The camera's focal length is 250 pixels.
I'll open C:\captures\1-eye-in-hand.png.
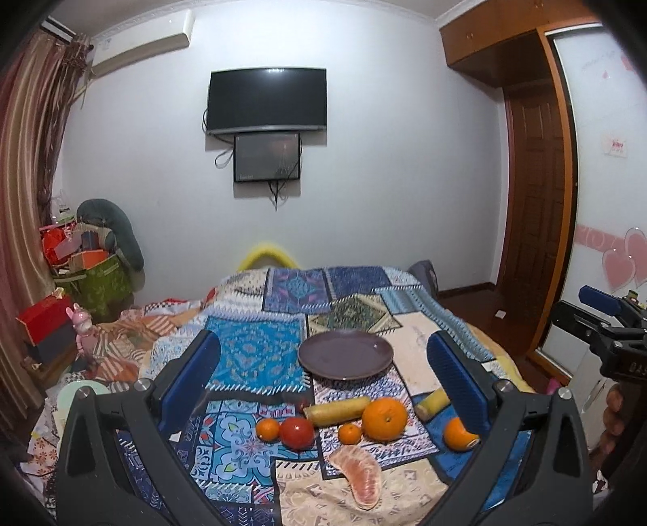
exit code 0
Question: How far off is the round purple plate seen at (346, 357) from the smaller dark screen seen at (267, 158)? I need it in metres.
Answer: 1.20 m.

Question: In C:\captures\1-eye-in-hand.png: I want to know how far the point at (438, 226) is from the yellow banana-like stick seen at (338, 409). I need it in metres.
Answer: 1.75 m.

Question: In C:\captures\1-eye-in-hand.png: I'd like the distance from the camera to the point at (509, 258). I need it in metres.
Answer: 1.82 m.

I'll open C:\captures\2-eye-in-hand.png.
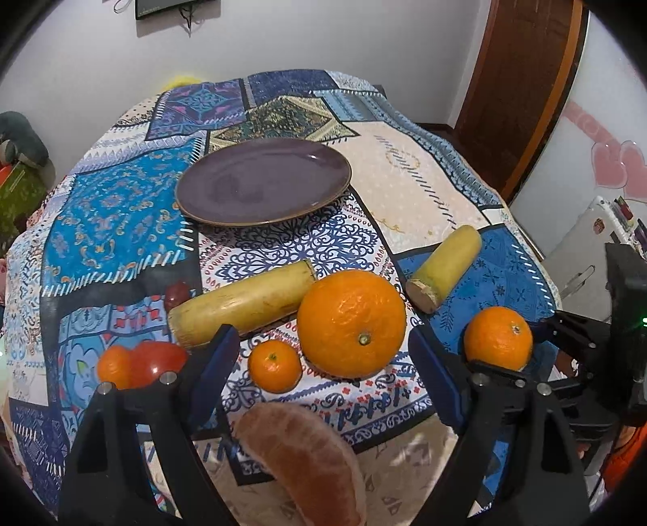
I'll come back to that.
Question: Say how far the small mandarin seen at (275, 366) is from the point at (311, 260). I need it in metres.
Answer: 0.10 m.

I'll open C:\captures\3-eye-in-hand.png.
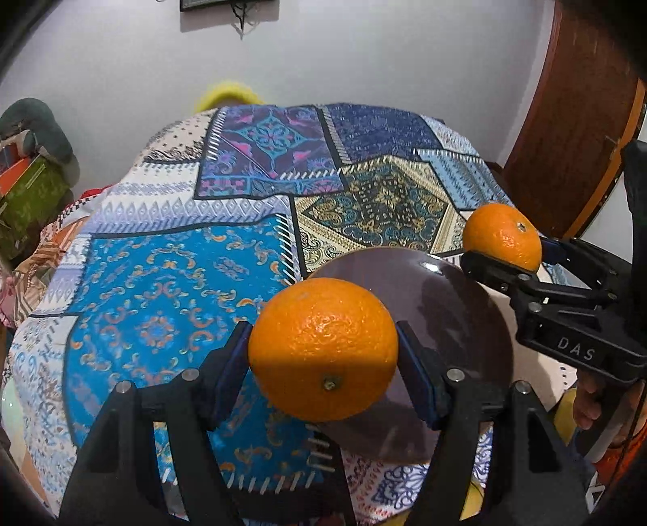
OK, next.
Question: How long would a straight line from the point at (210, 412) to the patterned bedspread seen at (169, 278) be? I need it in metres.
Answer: 0.18 m.

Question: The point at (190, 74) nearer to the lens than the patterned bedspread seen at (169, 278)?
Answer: No.

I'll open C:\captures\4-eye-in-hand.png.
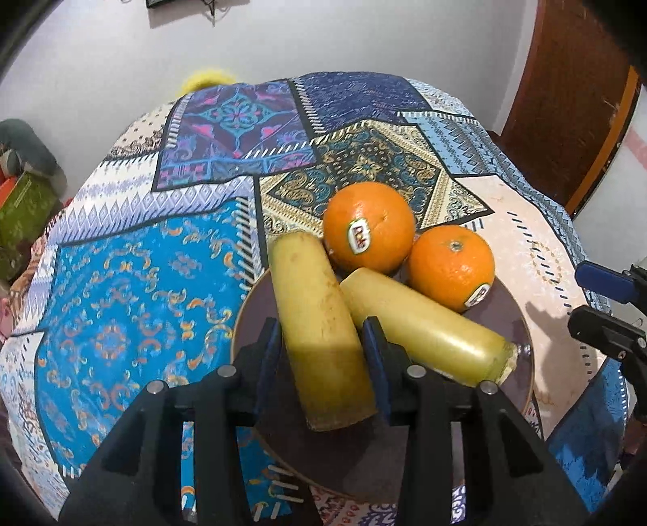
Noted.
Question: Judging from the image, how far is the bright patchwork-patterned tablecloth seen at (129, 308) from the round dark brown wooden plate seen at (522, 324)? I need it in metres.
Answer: 0.29 m.

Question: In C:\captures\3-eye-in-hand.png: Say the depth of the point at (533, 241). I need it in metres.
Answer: 0.11 m.

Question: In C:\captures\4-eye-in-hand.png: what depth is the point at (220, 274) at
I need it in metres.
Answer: 0.17 m.

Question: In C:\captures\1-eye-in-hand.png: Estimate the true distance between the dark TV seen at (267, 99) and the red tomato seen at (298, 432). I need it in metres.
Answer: 1.53 m.

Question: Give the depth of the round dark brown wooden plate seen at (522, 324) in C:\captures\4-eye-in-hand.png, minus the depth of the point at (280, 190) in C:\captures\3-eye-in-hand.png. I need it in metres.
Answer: -0.18 m.

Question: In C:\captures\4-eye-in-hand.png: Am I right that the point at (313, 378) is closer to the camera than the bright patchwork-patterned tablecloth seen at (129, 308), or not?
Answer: Yes.

